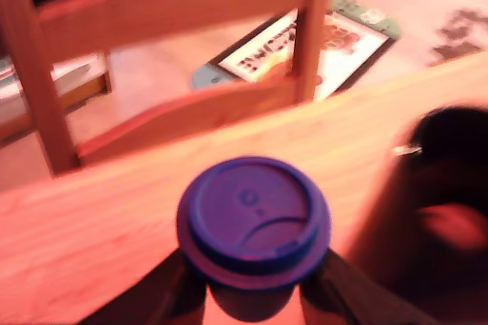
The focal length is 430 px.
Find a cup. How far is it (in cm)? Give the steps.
Pixel: (254, 224)
Edge pixels: (197, 271), (318, 189)
Apparent size = √((318 - 197)² + (271 - 189)²) = 146 px
Real size ≈ 3.3 cm
Distance from the camera = focal length · real size / apparent size = 430 · 3.3 / 146 = 9.7 cm
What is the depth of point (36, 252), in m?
0.229
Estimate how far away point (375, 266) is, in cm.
18.0
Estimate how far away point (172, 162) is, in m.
0.277
